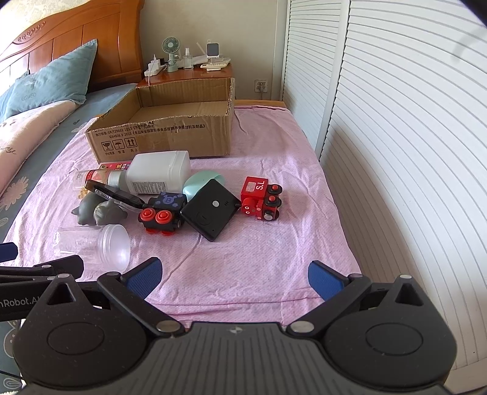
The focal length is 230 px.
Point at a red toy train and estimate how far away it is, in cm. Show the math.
Pixel: (259, 196)
Edges: (240, 195), (281, 202)
Apparent size = √((281 - 240)² + (202 - 195)²) = 42 px
True size ≈ 5.0 cm
Depth = focal length · true size / apparent size = 230 · 5.0 / 42 = 27.4 cm
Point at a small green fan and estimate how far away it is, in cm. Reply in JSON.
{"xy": [171, 43], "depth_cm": 93.3}
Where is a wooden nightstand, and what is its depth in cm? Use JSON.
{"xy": [163, 77], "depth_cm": 96.2}
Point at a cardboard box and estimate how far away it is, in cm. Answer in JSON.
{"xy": [176, 125], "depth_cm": 31.5}
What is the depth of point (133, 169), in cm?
29.1
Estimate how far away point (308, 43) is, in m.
0.771
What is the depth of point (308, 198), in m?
0.294
